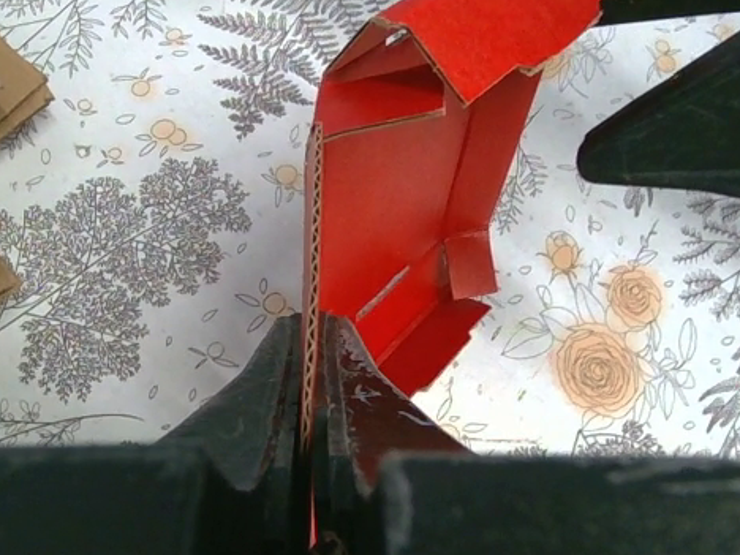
depth at the surface at 397,272:
255mm
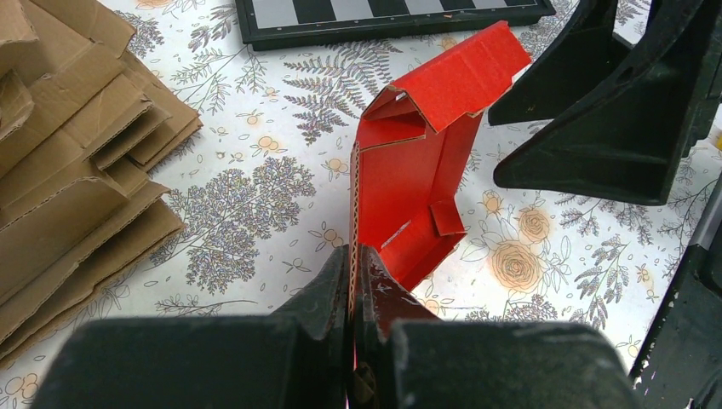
depth at the surface at 675,35:
138mm
